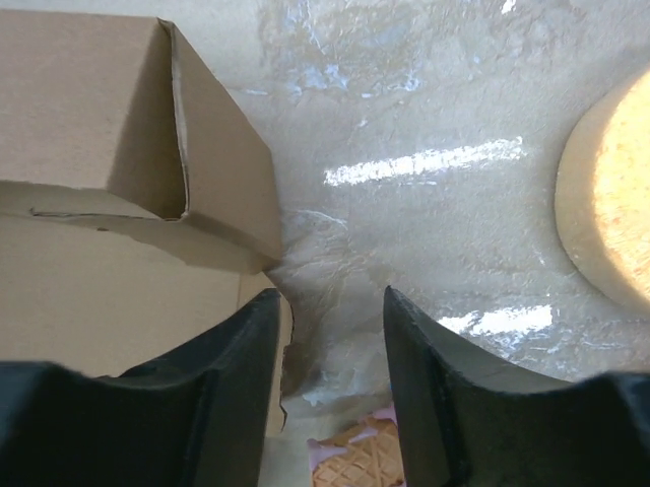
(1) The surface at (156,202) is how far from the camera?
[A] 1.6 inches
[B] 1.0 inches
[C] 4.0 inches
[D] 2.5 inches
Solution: C
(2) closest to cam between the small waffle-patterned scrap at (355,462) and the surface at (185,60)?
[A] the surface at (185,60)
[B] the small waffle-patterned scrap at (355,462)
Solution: A
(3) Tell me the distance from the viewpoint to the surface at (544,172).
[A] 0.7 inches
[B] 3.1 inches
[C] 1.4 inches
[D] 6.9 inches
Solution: D
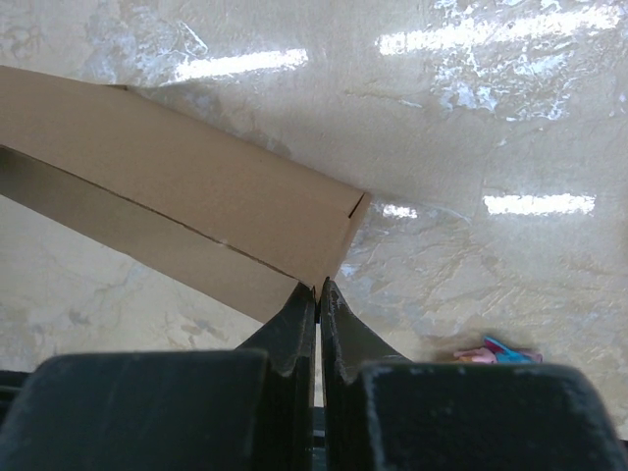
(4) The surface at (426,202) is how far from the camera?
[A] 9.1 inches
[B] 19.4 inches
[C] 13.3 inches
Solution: A
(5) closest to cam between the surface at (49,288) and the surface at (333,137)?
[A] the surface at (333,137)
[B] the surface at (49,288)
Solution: A
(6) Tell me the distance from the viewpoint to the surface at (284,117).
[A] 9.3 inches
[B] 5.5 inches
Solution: A
